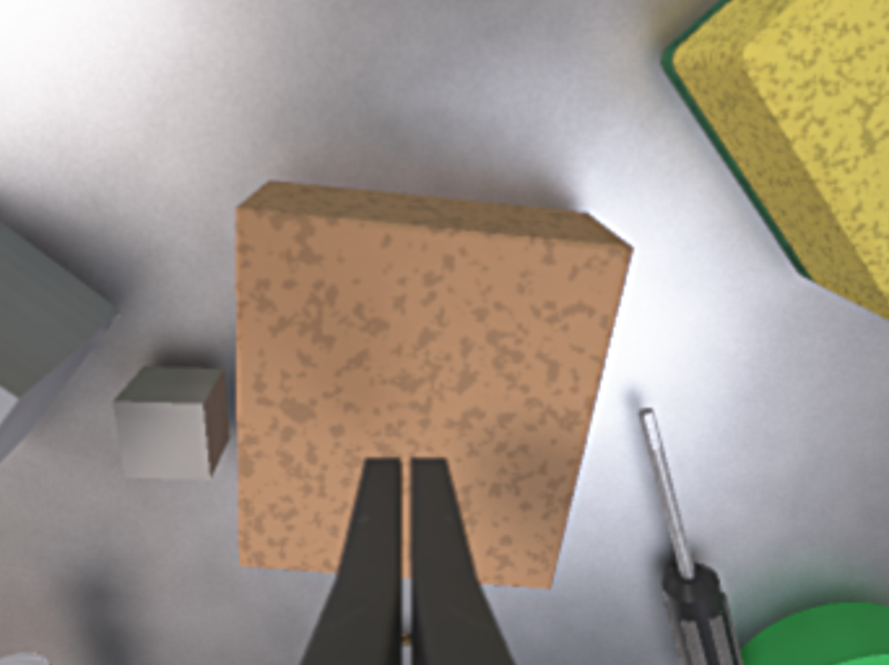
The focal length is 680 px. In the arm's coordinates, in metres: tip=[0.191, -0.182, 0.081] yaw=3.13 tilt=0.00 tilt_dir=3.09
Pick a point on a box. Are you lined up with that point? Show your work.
Box: at (417, 364)
Where the gripper would land: (405, 428)
Offset right in the picture ≈ 0.002 m
Offset up in the picture ≈ 0.013 m
Picture right, in the arm's axes = (cos(yaw), sin(yaw)) = (cos(3.13), sin(3.13)) = (-1.000, 0.012)
Picture up, in the arm's axes = (-sin(yaw), cos(yaw)) = (-0.012, -1.000)
Move = offset right × picture right + offset up × picture up = 0.002 × (-1.000, 0.012) + 0.013 × (-0.012, -1.000) = (-0.002, -0.013) m
New position = tip + move = (0.191, -0.182) + (-0.002, -0.013) = (0.189, -0.195) m
Distance to move = √((-0.002)² + (-0.013)²) = 0.013 m
Lined up (within 0.02 m)? 0.013 < 0.02, so yes
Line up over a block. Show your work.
Block: at (172, 422)
Where the gripper would land: (405, 428)
Offset right in the picture ≈ -0.050 m
Offset up in the picture ≈ -0.006 m
Picture right, in the arm's axes = (cos(yaw), sin(yaw)) = (cos(3.13), sin(3.13)) = (-1.000, 0.012)
Picture up, in the arm's axes = (-sin(yaw), cos(yaw)) = (-0.012, -1.000)
Move = offset right × picture right + offset up × picture up = -0.050 × (-1.000, 0.012) + (-0.006) × (-0.012, -1.000) = (0.050, 0.005) m
New position = tip + move = (0.191, -0.182) + (0.050, 0.005) = (0.241, -0.177) m
Distance to move = √(0.050² + 0.005²) = 0.050 m
Lined up before the move (within 0.02 m)? 0.050 ≥ 0.02, so no
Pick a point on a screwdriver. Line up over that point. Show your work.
Screwdriver: at (695, 601)
Where the gripper would land: (405, 428)
Offset right in the picture ≈ 0.074 m
Offset up in the picture ≈ -0.061 m
Picture right, in the arm's axes = (cos(yaw), sin(yaw)) = (cos(3.13), sin(3.13)) = (-1.000, 0.012)
Picture up, in the arm's axes = (-sin(yaw), cos(yaw)) = (-0.012, -1.000)
Move = offset right × picture right + offset up × picture up = 0.074 × (-1.000, 0.012) + (-0.061) × (-0.012, -1.000) = (-0.073, 0.062) m
New position = tip + move = (0.191, -0.182) + (-0.073, 0.062) = (0.118, -0.120) m
Distance to move = √((-0.073)² + 0.062²) = 0.096 m
Lined up before the move (within 0.02 m)? 0.096 ≥ 0.02, so no
